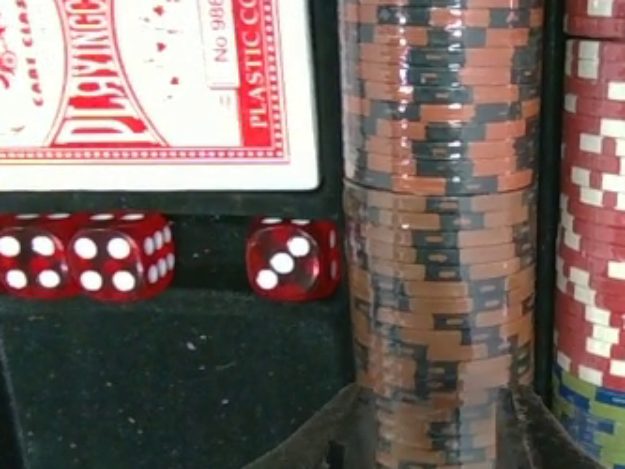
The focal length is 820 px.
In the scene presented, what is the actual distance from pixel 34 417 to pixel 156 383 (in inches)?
1.43

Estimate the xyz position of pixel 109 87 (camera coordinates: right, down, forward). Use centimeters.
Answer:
(-4.1, -3.0, 18.3)

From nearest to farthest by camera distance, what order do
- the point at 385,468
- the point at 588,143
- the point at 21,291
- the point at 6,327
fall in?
the point at 588,143 → the point at 385,468 → the point at 21,291 → the point at 6,327

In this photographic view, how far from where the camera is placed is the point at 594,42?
0.144 metres

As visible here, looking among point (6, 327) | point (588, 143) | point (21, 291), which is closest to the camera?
point (588, 143)

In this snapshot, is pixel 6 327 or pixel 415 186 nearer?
pixel 415 186

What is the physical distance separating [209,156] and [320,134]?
0.080 ft

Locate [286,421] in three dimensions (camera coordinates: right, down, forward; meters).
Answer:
(-0.006, 0.049, 0.216)

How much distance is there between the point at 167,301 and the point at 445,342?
0.073 m

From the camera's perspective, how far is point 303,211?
0.182 m

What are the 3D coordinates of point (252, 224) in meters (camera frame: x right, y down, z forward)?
(-0.012, -0.002, 0.186)

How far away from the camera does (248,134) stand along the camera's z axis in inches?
7.03

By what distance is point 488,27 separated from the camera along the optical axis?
0.471ft

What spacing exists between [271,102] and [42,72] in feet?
0.157

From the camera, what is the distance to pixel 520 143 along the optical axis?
151mm

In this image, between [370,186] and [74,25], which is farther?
[74,25]

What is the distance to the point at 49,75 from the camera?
0.185 metres

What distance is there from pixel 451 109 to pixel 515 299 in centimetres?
4.0

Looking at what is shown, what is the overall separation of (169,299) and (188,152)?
37 millimetres

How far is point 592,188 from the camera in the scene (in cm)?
14.9

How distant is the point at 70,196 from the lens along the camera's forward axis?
19.7 centimetres

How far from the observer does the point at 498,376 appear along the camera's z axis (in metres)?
0.161

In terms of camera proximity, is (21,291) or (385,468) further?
(21,291)
